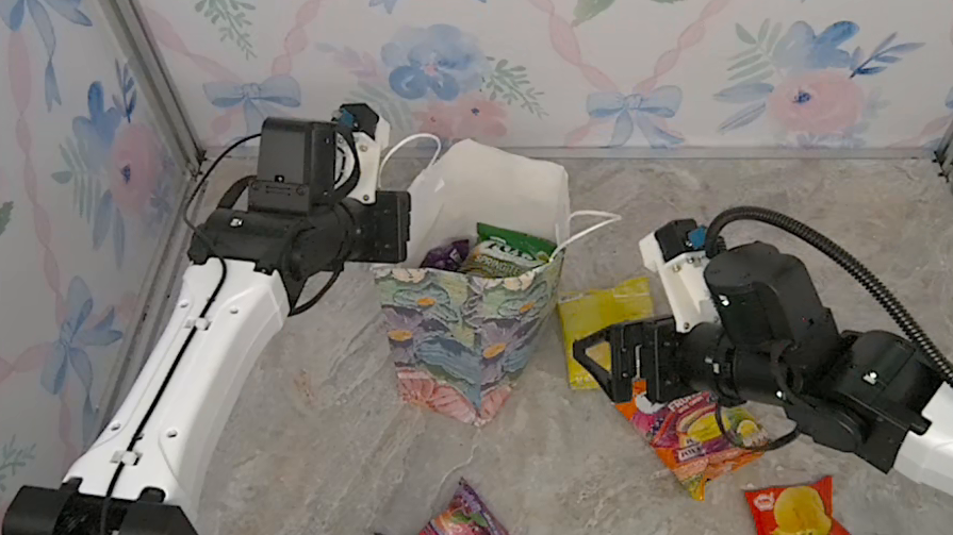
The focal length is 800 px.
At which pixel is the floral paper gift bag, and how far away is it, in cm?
(460, 345), 84.6 cm
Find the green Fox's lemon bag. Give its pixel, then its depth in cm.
(496, 248), 96.2 cm
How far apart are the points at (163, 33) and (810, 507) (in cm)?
102.1
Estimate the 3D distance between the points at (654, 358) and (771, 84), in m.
0.681
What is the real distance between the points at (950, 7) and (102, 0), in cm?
111.2
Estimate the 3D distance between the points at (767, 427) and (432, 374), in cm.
40.1
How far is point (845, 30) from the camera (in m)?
1.105
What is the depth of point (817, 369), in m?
0.562
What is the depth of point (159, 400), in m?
0.472
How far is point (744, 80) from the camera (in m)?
1.172
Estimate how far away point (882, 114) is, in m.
1.220
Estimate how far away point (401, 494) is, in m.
0.898
